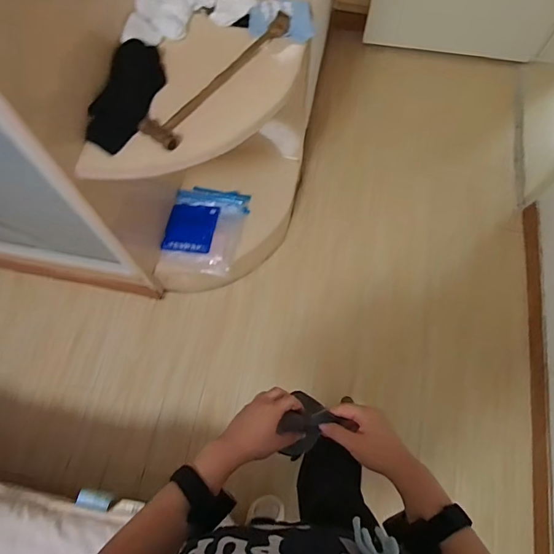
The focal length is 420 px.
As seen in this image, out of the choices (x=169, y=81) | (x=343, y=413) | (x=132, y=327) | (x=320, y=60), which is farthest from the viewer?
(x=320, y=60)

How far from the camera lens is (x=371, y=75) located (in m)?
2.048

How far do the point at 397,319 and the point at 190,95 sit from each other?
102.8 centimetres

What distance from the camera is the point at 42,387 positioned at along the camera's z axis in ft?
4.967

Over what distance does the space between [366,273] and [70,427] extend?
1.189 meters

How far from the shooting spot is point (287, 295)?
1566mm

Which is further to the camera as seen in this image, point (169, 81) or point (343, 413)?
point (169, 81)

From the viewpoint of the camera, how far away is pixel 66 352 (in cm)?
156.3

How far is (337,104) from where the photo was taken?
202.5 cm

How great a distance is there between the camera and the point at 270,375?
147.0 cm

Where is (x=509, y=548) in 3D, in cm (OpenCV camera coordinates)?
(70.9, 82.6, 126.7)

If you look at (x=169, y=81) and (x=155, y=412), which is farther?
(x=155, y=412)

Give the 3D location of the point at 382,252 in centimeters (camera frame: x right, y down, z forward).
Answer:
(40.4, -9.5, 159.2)

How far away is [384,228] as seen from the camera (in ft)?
5.358

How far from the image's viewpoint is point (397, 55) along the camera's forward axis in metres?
2.025

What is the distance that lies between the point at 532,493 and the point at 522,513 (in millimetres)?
70

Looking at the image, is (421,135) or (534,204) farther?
(421,135)

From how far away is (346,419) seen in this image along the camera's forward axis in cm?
51.7

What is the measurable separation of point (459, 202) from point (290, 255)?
755mm

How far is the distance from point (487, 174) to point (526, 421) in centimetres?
101.9

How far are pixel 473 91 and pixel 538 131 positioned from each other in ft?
1.169

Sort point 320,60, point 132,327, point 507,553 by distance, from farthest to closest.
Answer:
point 320,60 → point 132,327 → point 507,553

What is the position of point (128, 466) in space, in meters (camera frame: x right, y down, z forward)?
(-0.492, 0.628, 1.378)
